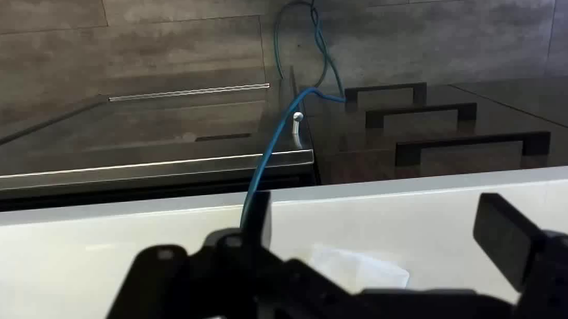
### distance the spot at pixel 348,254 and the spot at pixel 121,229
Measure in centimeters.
26.7cm

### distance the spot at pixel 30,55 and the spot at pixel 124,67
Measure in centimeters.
33.4cm

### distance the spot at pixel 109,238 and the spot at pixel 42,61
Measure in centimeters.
126.9cm

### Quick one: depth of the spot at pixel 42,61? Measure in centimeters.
143.1cm

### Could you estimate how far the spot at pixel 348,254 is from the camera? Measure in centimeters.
44.9cm

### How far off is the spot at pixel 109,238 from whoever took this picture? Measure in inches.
17.8in

